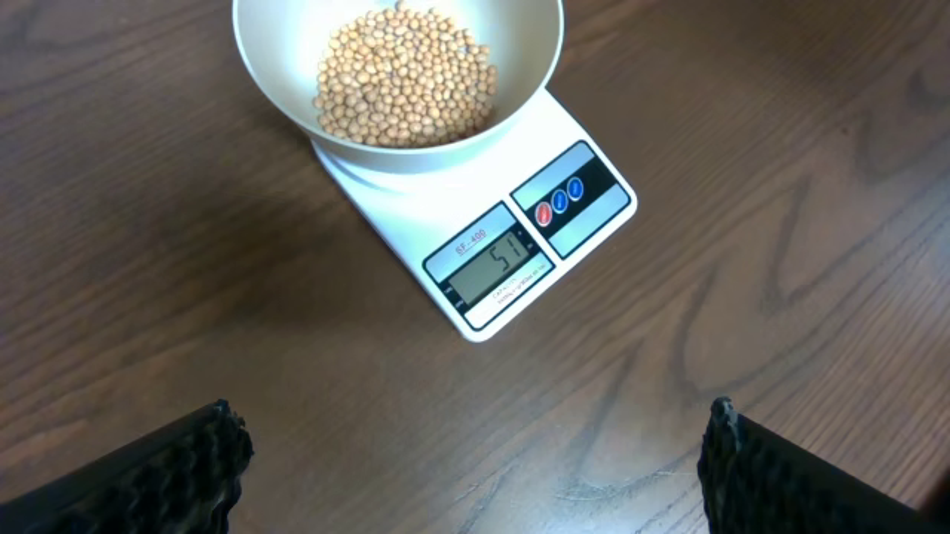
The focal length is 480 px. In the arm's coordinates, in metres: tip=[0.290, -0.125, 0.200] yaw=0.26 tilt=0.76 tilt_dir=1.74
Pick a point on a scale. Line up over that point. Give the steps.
Scale: pixel (493, 223)
Spot straight below the gripper: (445, 422)
Offset right in the picture ≈ 0.027 m
Offset up in the picture ≈ 0.120 m
Picture right, in the arm's axes = (cos(yaw), sin(yaw)) = (cos(0.26), sin(0.26)) = (0.966, 0.257)
Picture up, in the arm's axes = (-sin(yaw), cos(yaw)) = (-0.257, 0.966)
Move = offset right * picture right + offset up * picture up = 0.027 * (0.966, 0.257) + 0.120 * (-0.257, 0.966) = (-0.005, 0.123) m
Target = tip + move = (0.290, -0.125) + (-0.005, 0.123) = (0.285, -0.002) m
Length of the move = sqrt((-0.005)^2 + 0.123^2) = 0.123 m
Lined up already (within 0.02 m)? 0.123 >= 0.02, so no
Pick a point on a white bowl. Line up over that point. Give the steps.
White bowl: pixel (282, 27)
Spot straight below the gripper: (445, 422)
Offset right in the picture ≈ -0.098 m
Offset up in the picture ≈ 0.209 m
Picture right, in the arm's axes = (cos(yaw), sin(yaw)) = (cos(0.26), sin(0.26)) = (0.966, 0.257)
Picture up, in the arm's axes = (-sin(yaw), cos(yaw)) = (-0.257, 0.966)
Move = offset right * picture right + offset up * picture up = -0.098 * (0.966, 0.257) + 0.209 * (-0.257, 0.966) = (-0.148, 0.177) m
Target = tip + move = (0.290, -0.125) + (-0.148, 0.177) = (0.142, 0.052) m
Length of the move = sqrt((-0.148)^2 + 0.177^2) = 0.231 m
Lined up already (within 0.02 m)? 0.231 >= 0.02, so no
